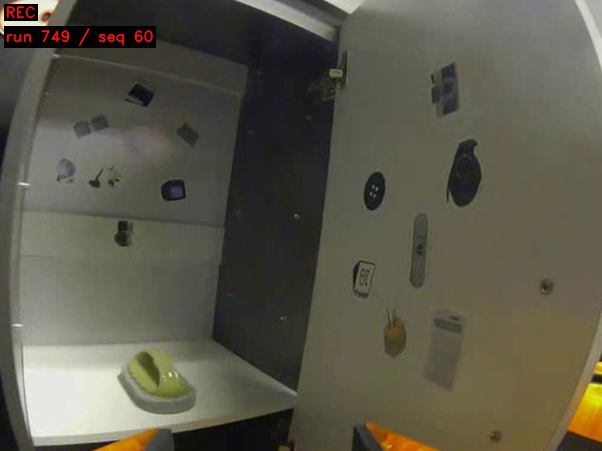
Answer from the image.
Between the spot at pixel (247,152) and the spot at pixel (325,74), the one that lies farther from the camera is the spot at pixel (247,152).
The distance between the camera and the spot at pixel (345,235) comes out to 42 cm.
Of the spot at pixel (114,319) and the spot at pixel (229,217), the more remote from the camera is the spot at pixel (229,217).
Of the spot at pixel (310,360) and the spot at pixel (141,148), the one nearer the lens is the spot at pixel (310,360).
